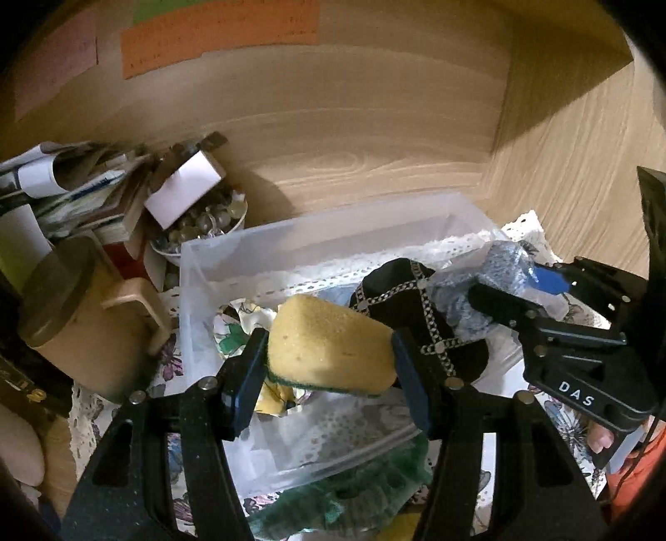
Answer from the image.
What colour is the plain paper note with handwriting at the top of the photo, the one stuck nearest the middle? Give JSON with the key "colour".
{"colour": "orange"}
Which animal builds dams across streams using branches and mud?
The beaver
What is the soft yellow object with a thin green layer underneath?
A sponge
What is the distance between the camera and pixel [476, 120]?
Around 0.306 metres.
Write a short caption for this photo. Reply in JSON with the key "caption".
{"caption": "Gripper jaws at work over a plastic bin of household items on a cluttered table"}
Where along the depth axis is the floral cloth at [237, 325], counting from the camera?
It's roughly 0.166 metres from the lens.
Which is farther from the spot the photo was taken from, the yellow sponge at [333, 347] or pixel [324, 148]?
That's pixel [324, 148].
